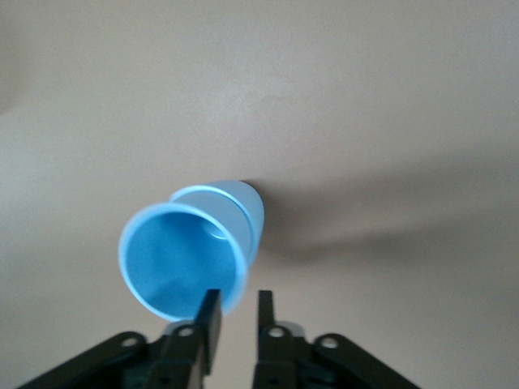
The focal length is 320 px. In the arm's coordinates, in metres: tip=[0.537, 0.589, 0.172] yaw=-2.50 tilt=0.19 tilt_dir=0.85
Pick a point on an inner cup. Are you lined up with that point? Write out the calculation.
Inner cup: pixel (178, 259)
Going straight down, the gripper lands at: (280, 226)
Gap right in the picture ≈ -0.065 m
Gap up in the picture ≈ 0.000 m
Picture right, in the arm's axes = (cos(yaw), sin(yaw)) = (cos(-2.50), sin(-2.50)) = (-0.801, -0.598)
Picture up, in the arm's axes = (-sin(yaw), cos(yaw)) = (0.598, -0.801)
Move = gap right × picture right + gap up × picture up = -0.065 × (-0.801, -0.598) + 0.000 × (0.598, -0.801) = (0.052, 0.039) m
New position = tip + move = (0.537, 0.589) + (0.052, 0.039) = (0.589, 0.628) m
Distance to move = √(0.052² + 0.039²) = 0.065 m
Lined up (within 0.02 m)? 0.065 ≥ 0.02, so no
